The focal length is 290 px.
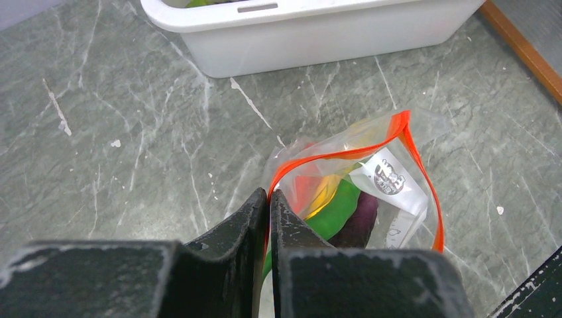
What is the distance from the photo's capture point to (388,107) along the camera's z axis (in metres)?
0.399

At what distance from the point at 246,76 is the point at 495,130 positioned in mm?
355

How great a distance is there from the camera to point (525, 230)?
349 mm

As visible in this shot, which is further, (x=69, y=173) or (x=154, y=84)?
(x=154, y=84)

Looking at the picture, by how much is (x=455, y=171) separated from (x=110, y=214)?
44.3 cm

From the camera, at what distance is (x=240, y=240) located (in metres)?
0.080

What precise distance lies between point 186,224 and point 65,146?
19.8 cm

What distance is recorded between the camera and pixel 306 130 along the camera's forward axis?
387 millimetres

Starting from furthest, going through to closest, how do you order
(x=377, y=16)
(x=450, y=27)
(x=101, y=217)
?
1. (x=450, y=27)
2. (x=101, y=217)
3. (x=377, y=16)

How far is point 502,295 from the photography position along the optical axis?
1.072 feet

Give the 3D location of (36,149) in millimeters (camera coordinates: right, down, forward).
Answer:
(-323, -15, 374)

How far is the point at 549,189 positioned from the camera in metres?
0.365

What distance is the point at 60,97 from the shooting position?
0.398 meters

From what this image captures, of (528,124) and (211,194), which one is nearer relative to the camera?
(211,194)

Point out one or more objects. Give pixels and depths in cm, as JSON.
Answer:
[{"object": "bag", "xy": [392, 185], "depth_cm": 21.5}]

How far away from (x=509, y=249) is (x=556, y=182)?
4.60 inches

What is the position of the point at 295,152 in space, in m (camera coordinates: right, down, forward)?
(0.021, -0.012, 0.378)

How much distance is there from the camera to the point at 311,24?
12.18 inches
